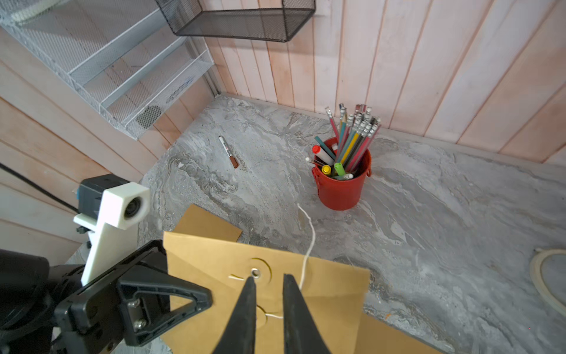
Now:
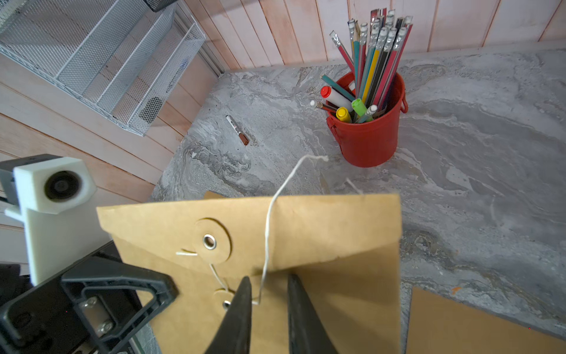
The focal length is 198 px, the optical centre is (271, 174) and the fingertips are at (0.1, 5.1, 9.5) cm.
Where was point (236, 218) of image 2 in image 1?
[279, 262]
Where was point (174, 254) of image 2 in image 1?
[226, 277]
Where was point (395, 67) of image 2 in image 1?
[367, 146]
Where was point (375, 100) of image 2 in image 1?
[350, 164]
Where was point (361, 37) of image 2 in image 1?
[348, 122]
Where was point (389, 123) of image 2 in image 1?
[358, 183]
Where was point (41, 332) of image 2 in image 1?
[96, 323]
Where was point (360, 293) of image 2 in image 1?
[337, 316]
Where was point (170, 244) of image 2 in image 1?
[223, 270]
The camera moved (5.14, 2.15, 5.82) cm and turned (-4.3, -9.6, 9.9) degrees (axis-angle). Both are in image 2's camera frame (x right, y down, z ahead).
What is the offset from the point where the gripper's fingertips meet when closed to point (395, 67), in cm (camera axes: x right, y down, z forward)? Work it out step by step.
Match in image 1: (367, 146)
Lens distortion: small, but non-square pixels can throw off triangulation
Depth ≈ 23.5 cm
Right of the camera ≈ 14.8 cm
Down from the camera ≈ -11.9 cm
From the fingertips = (right, down, depth) - fingertips = (14.8, -11.9, 23.5) - (0.1, 5.1, 9.5) = (14.7, -17.0, 14.0) cm
Is that point where the fingertips would close? no
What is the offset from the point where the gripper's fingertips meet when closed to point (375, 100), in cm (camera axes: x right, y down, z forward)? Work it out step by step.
Match in image 1: (350, 164)
Lens distortion: small, but non-square pixels can throw off triangulation
Depth ≈ 26.4 cm
Right of the camera ≈ 13.9 cm
Down from the camera ≈ -9.2 cm
From the fingertips = (right, down, depth) - fingertips = (13.9, -9.2, 26.4) - (0.1, 5.1, 9.5) = (13.8, -14.3, 16.9) cm
Is that point where the fingertips would close? no
